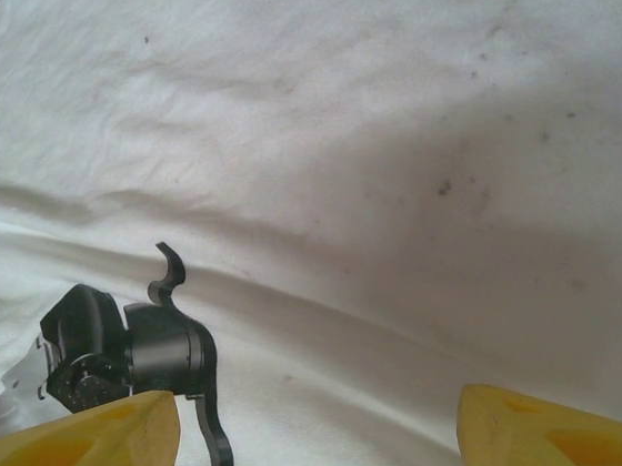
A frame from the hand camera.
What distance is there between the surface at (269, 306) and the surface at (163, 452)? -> 2.9 inches
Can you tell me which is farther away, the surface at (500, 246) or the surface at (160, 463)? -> the surface at (500, 246)
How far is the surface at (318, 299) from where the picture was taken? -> 5.8 inches
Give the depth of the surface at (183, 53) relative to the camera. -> 7.9 inches
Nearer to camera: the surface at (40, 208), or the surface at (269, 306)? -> the surface at (269, 306)
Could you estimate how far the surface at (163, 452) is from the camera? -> 3.3 inches
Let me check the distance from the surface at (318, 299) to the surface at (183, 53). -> 5.2 inches
